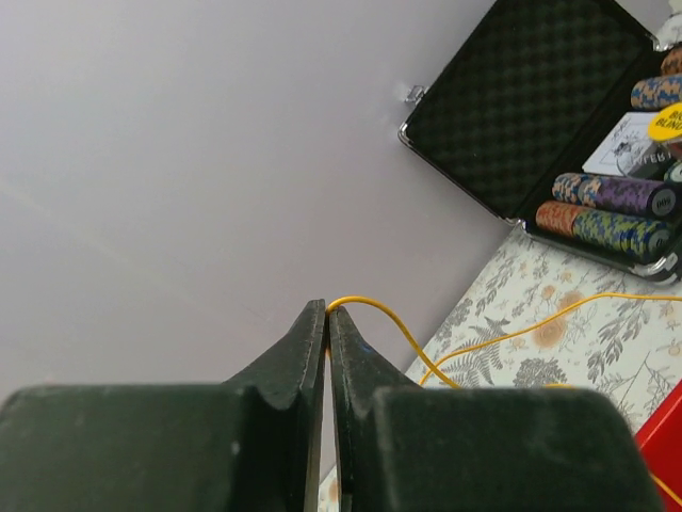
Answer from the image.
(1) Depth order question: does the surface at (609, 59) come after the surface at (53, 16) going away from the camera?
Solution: yep
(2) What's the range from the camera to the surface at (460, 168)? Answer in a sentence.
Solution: From the viewpoint of this photo, the surface at (460, 168) is 56.9 cm away.
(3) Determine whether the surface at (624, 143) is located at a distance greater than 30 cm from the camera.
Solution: yep
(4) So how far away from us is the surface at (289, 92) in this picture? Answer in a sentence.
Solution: In this image, the depth of the surface at (289, 92) is roughly 54.2 cm.
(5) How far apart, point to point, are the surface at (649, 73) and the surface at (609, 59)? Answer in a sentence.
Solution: The real-world distance between the surface at (649, 73) and the surface at (609, 59) is approximately 5.2 cm.
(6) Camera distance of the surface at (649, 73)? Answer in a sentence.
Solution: The camera's distance to the surface at (649, 73) comes out to 52.6 cm.
